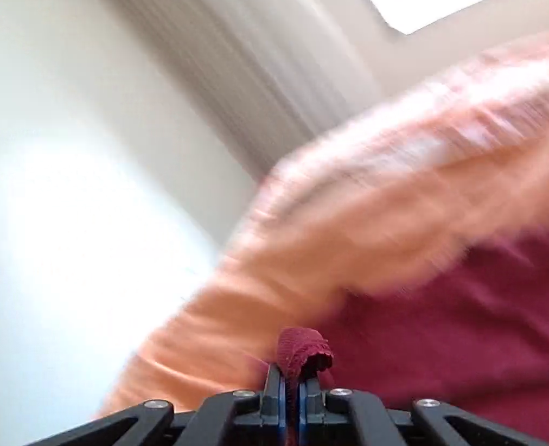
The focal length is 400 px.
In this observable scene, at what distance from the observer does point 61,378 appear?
1467 millimetres

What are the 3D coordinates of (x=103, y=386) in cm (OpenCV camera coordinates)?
(-78.7, 71.4, 159.9)

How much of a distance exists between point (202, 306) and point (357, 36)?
2235mm

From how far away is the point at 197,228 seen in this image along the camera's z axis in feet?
7.934

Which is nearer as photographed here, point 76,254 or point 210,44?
point 76,254

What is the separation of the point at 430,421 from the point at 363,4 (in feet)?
8.593

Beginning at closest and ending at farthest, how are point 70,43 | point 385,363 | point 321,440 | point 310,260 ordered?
point 321,440
point 385,363
point 310,260
point 70,43

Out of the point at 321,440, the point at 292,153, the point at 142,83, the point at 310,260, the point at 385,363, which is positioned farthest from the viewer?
the point at 292,153

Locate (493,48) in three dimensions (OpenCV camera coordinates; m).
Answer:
(1.308, -1.125, 2.044)

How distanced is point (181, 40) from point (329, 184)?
92.86 inches

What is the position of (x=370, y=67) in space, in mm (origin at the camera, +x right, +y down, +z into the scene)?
(604, -1031, 2440)

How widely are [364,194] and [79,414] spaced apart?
1.569 m

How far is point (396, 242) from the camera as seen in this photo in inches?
19.72

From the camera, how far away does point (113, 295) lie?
1831mm

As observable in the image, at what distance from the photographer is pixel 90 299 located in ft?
5.651

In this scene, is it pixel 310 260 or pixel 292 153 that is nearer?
pixel 310 260

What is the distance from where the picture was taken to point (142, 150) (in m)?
2.299

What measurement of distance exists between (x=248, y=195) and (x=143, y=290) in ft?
3.803

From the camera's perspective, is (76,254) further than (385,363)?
Yes

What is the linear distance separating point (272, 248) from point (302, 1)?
83.31 inches

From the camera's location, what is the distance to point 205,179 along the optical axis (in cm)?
262.3

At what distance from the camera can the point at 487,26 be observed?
1.990 meters

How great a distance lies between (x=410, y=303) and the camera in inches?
16.61
